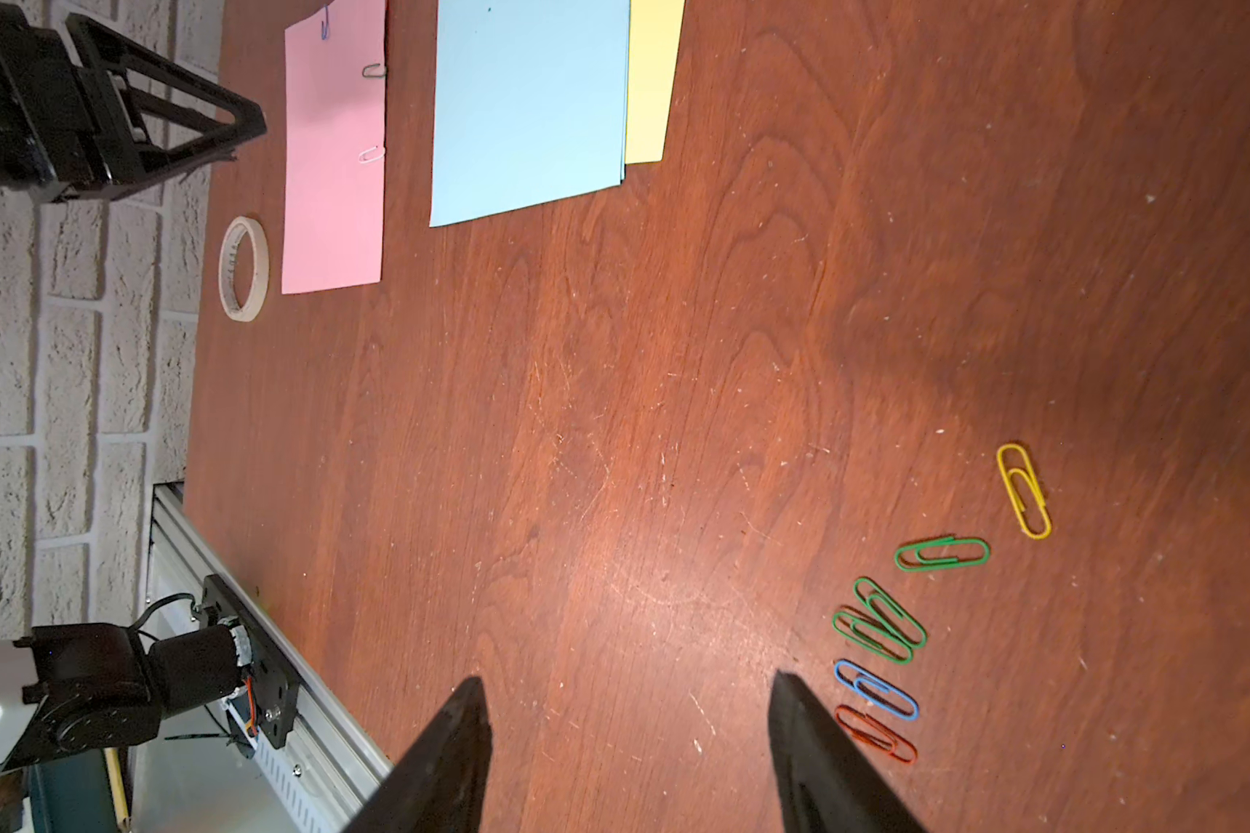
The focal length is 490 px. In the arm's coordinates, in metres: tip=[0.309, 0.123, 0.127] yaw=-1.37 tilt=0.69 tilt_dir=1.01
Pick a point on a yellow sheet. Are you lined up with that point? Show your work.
Yellow sheet: pixel (651, 81)
Going straight down, the gripper lands at: (789, 561)
Gap right in the picture ≈ -0.064 m
Gap up in the picture ≈ 0.199 m
Picture right, in the arm's axes = (cos(yaw), sin(yaw)) = (cos(-1.37), sin(-1.37)) = (0.199, -0.980)
Picture up, in the arm's axes = (-sin(yaw), cos(yaw)) = (0.980, 0.199)
Move = gap right × picture right + gap up × picture up = -0.064 × (0.199, -0.980) + 0.199 × (0.980, 0.199) = (0.182, 0.102) m
Goal = tip + move = (0.309, 0.123) + (0.182, 0.102) = (0.491, 0.225) m
Distance to move = √(0.182² + 0.102²) = 0.209 m
Lined up (within 0.02 m)? 0.209 ≥ 0.02, so no
